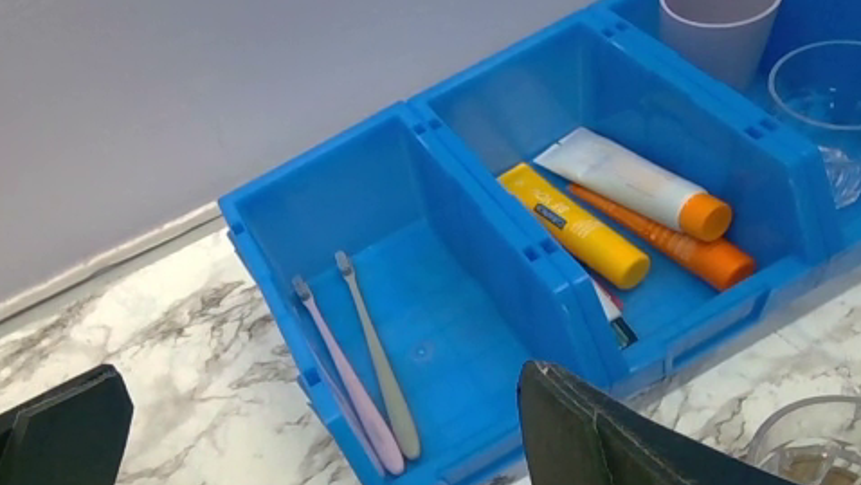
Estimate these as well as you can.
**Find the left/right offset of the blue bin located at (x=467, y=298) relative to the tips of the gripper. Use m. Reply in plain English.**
0.092 m right or so.

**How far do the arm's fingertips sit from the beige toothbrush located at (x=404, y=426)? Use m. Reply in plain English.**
0.330 m from the fingertips.

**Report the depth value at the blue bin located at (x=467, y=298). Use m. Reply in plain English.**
0.524 m from the camera.

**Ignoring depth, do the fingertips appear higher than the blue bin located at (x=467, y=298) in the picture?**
No.

